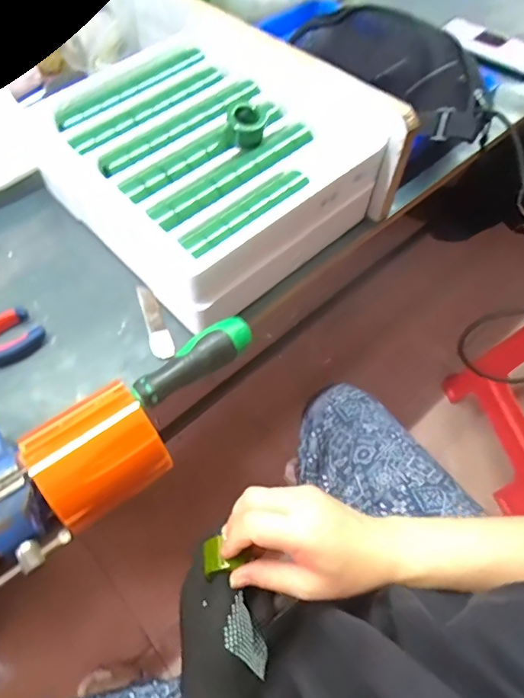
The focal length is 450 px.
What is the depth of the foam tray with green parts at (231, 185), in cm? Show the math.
Opposite edges: (135, 2), (357, 224)
Real size ≈ 35.2 cm
Size in the image = √((357 - 135)² + (224 - 2)²) = 314 px
Distance from the camera = focal length · real size / size in the image = 450 · 35.2 / 314 = 50.4 cm
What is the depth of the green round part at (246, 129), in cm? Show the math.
Opposite edges: (246, 102), (246, 150)
Real size ≈ 4.9 cm
Size in the image = 150 - 102 = 48 px
Distance from the camera = focal length · real size / size in the image = 450 · 4.9 / 48 = 45.9 cm
